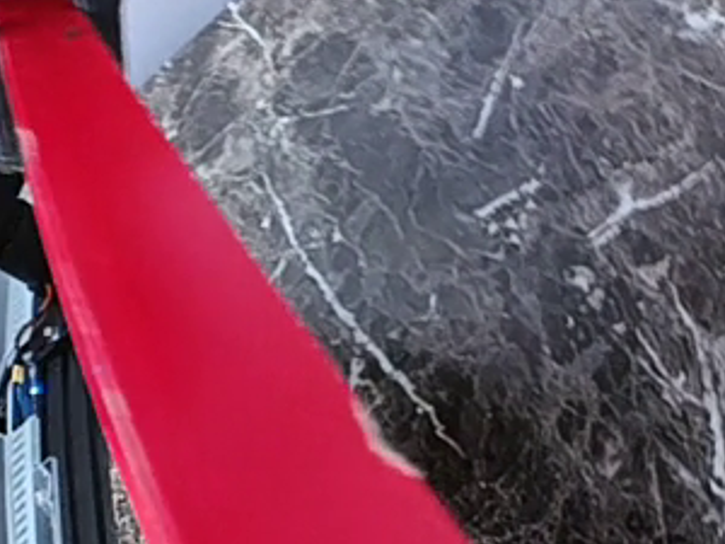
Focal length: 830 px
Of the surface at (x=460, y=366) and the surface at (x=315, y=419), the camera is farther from the surface at (x=460, y=366).
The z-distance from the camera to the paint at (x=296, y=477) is seven centimetres.
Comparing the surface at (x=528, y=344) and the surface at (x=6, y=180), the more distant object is the surface at (x=6, y=180).
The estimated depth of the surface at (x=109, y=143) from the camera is twelve centimetres.
